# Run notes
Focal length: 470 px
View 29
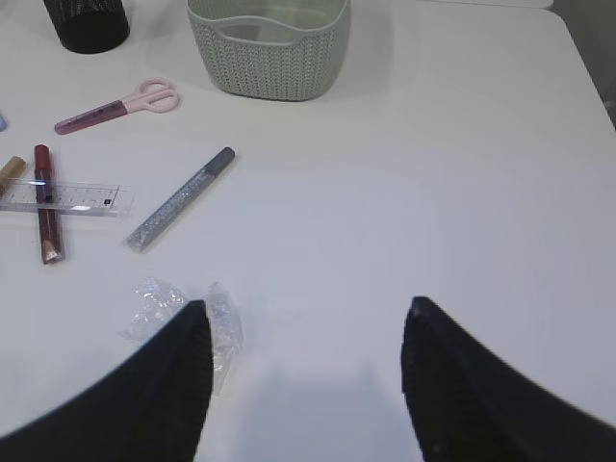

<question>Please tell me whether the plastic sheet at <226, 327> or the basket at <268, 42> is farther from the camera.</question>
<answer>the basket</answer>
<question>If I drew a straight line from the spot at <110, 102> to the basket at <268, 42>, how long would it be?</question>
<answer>about 18.2 centimeters</answer>
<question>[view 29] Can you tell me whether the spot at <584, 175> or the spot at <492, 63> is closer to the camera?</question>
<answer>the spot at <584, 175></answer>
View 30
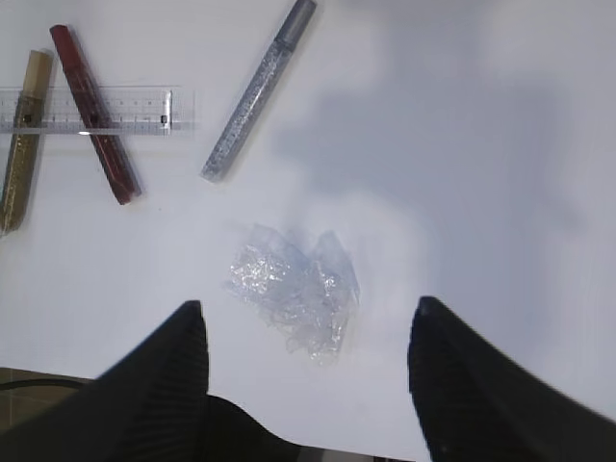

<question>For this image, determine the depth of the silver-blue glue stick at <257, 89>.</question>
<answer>about 29.7 centimeters</answer>
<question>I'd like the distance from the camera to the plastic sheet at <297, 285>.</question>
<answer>about 30.4 centimeters</answer>
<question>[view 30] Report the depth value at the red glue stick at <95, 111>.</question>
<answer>about 32.1 centimeters</answer>
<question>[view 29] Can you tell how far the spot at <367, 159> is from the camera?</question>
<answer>about 45.3 centimeters</answer>
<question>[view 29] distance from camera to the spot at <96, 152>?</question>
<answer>about 44.9 centimeters</answer>
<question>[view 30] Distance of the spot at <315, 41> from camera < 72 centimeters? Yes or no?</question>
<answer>yes</answer>
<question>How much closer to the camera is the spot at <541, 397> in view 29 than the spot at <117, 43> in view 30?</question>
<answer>24.9 centimeters</answer>
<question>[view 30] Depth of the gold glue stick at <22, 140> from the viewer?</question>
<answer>about 32.6 centimeters</answer>
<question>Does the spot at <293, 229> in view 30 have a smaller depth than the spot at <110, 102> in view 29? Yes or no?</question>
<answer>yes</answer>
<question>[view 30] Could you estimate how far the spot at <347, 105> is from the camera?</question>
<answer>about 29.6 centimeters</answer>
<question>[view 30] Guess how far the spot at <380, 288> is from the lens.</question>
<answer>about 29.5 centimeters</answer>
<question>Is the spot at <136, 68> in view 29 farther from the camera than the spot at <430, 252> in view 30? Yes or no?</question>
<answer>yes</answer>
